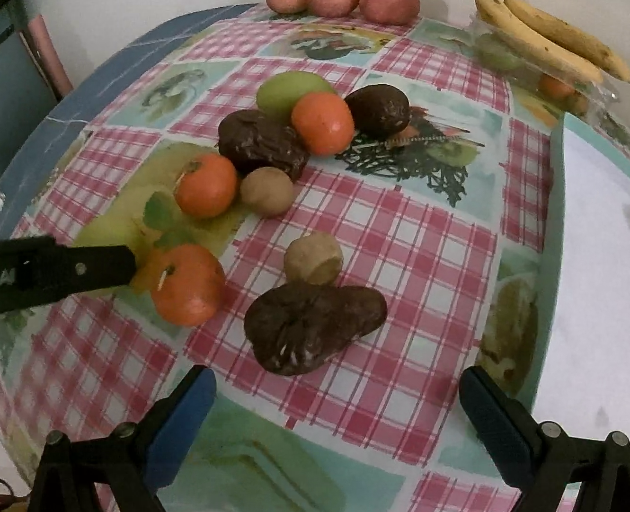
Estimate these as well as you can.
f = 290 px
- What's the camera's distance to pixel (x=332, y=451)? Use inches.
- I'd estimate 3.9 in.
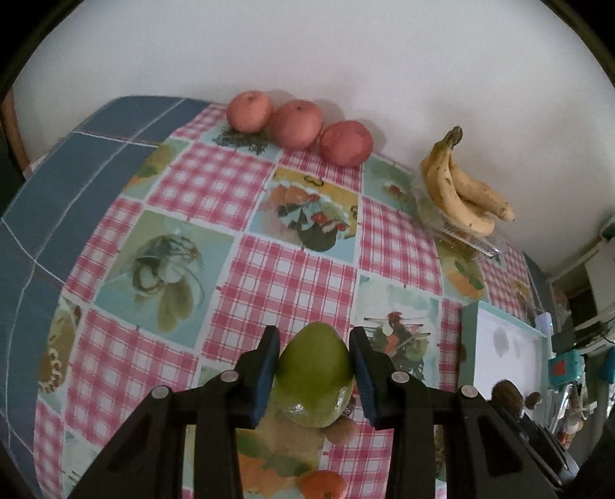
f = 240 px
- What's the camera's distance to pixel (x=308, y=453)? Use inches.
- I'd estimate 6.1 in.
